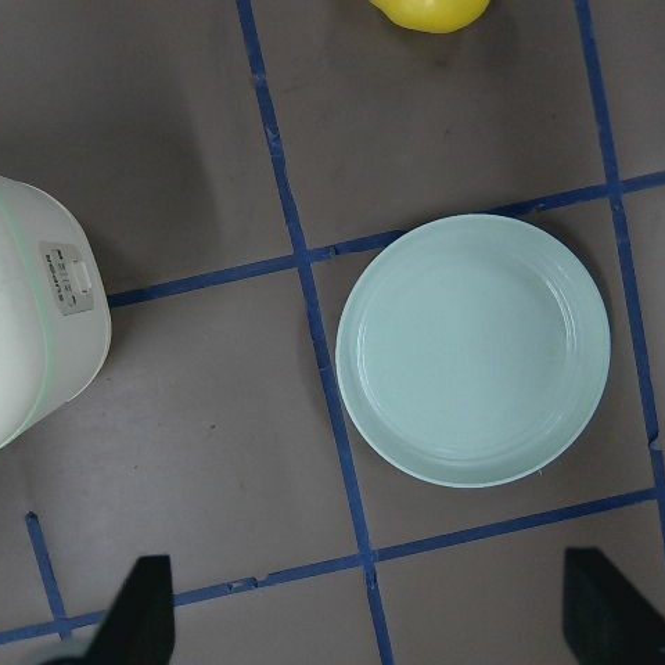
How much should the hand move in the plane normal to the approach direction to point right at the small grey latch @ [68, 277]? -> 161 millimeters to the left and 65 millimeters up
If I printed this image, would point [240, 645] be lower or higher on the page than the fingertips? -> lower
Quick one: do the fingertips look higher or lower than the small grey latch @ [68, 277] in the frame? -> lower
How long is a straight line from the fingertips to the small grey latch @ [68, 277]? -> approx. 292 millimeters
